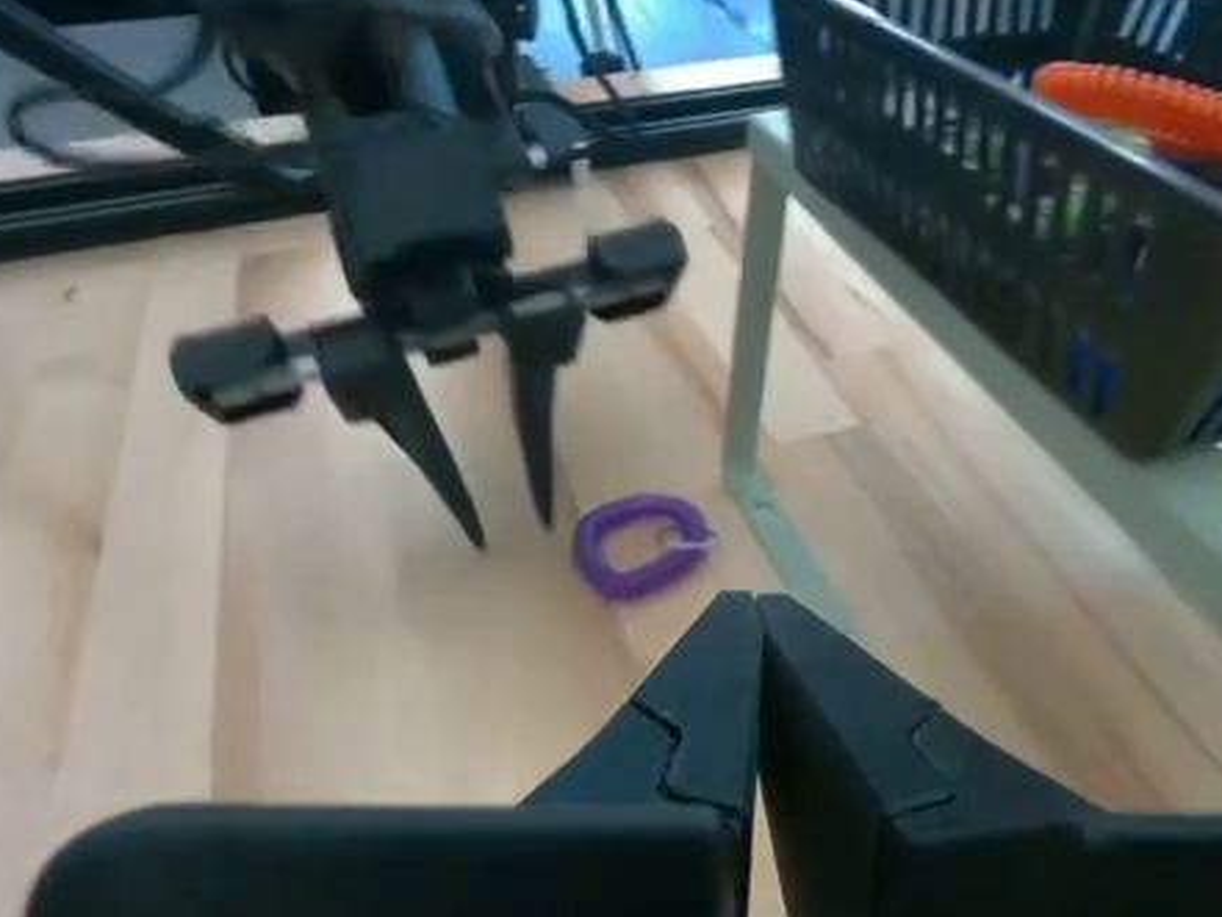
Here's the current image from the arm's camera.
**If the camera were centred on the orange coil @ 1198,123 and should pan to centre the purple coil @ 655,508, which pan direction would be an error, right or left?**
right

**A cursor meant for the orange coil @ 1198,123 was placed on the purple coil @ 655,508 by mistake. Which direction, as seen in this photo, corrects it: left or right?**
right

